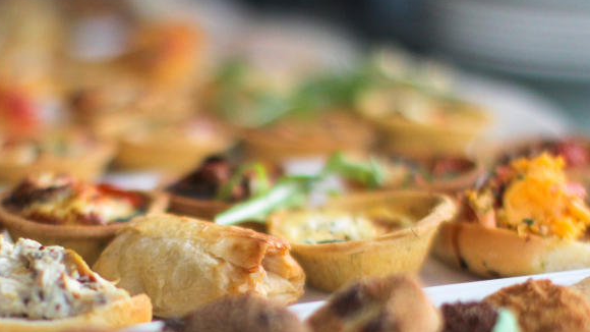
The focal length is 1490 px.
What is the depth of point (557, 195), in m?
0.47
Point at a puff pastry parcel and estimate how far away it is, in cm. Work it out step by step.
Position in the image: (197, 264)
Endpoints: (100, 258), (303, 272)
Size in pixels = sqrt((303 - 100)^2 + (272 - 258)^2) = 203 px
Real size: about 6.0 cm
Distance from the camera = focal length * real size / size in pixels = 1490 * 6.0 / 203 = 44.0 cm
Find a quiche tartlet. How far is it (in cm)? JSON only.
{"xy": [21, 292], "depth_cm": 41.3}
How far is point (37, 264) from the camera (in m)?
0.42
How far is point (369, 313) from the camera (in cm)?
36.9
